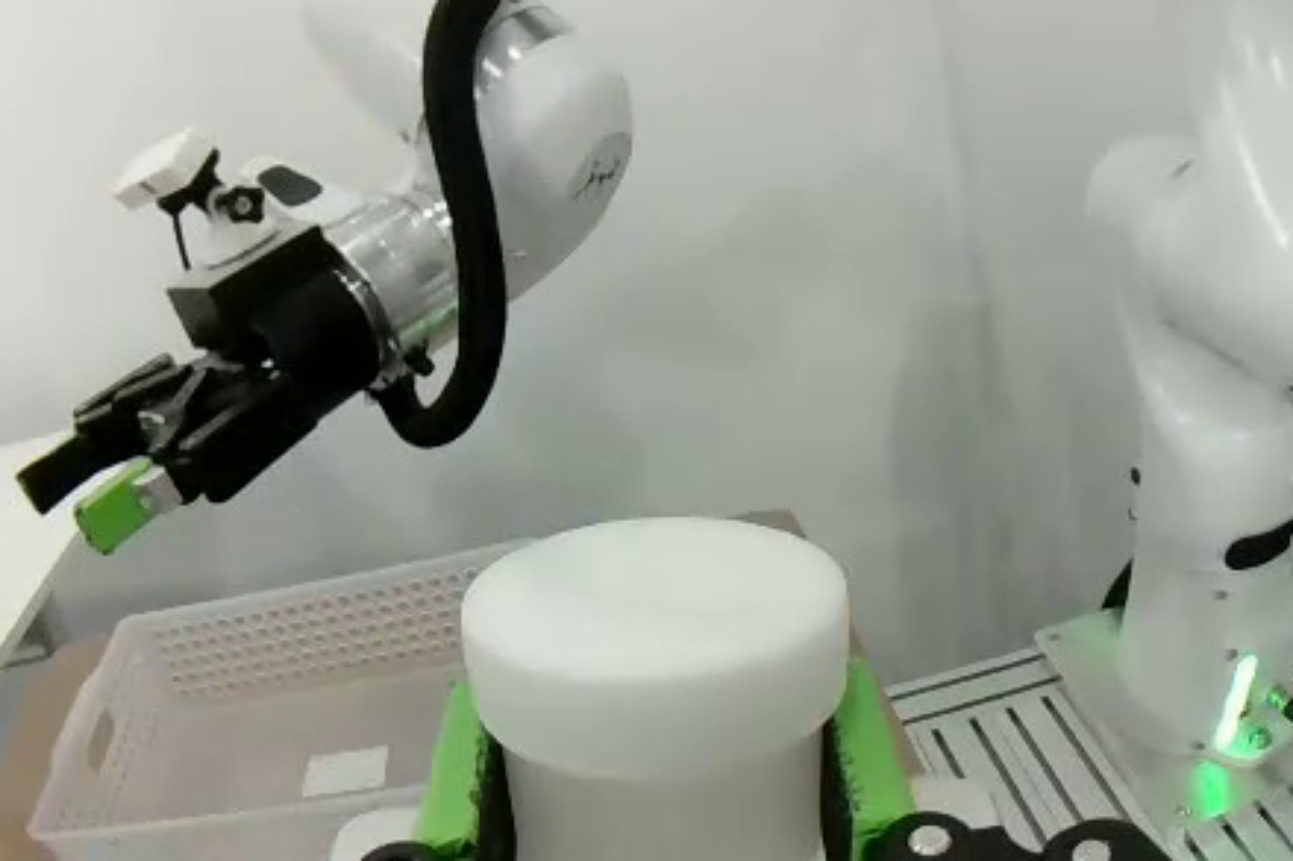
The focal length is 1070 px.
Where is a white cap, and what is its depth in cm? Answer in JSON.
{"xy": [656, 647], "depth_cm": 11.9}
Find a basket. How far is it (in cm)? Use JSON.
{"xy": [239, 724], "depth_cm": 64.0}
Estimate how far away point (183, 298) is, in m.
0.455
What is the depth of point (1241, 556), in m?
0.605
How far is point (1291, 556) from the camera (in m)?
0.628
